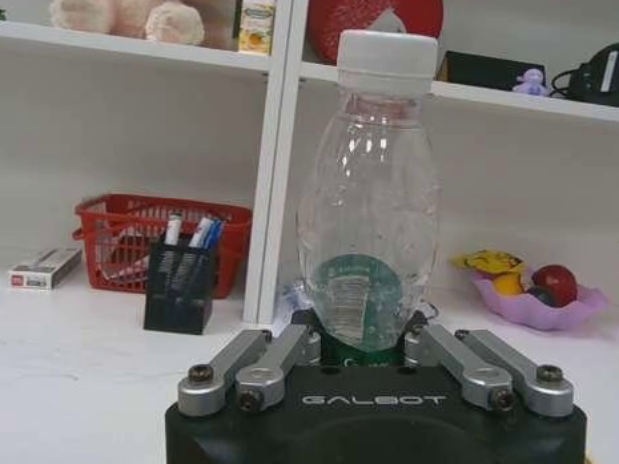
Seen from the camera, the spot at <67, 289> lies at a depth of 74.6 cm.
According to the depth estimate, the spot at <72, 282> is 77.2 cm from the camera.
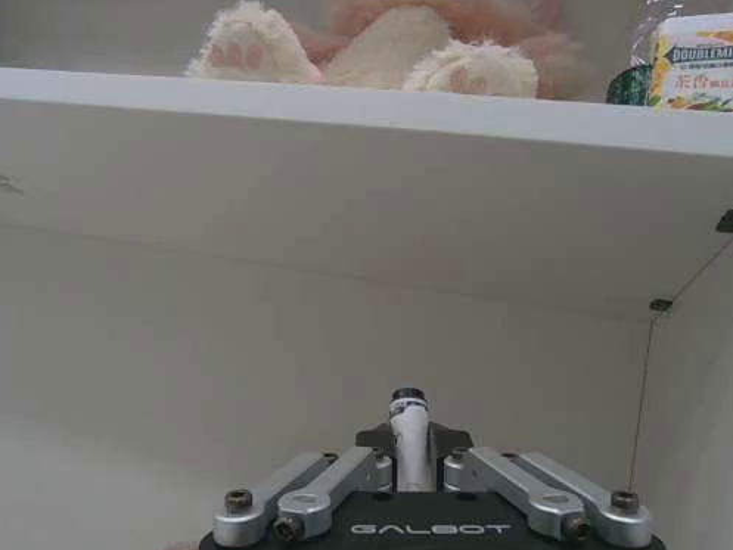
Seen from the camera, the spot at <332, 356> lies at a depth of 46.1 cm.
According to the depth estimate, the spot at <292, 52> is 29.7 cm from the camera.
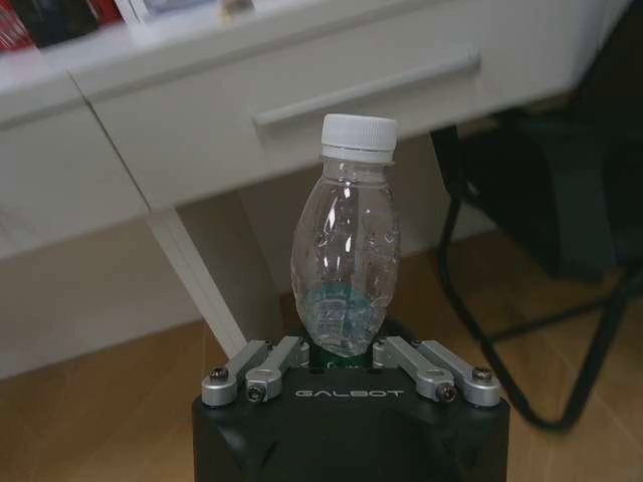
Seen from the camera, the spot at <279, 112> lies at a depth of 37.9 cm.
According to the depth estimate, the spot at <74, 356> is 118.0 cm from the camera.
